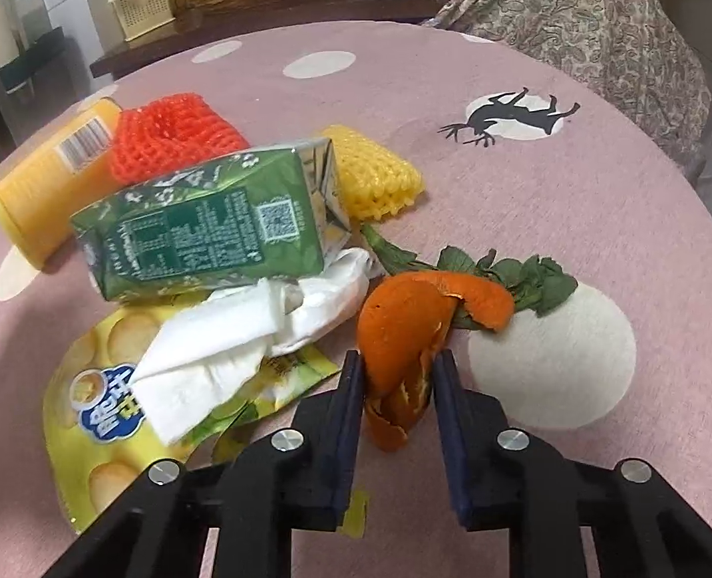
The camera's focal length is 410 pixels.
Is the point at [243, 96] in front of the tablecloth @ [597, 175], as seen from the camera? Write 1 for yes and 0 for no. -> 0
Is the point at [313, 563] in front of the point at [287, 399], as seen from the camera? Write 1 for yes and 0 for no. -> 1
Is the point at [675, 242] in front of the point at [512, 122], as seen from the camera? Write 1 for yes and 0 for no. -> 1
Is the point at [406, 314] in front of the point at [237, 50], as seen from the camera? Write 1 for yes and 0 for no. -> 1
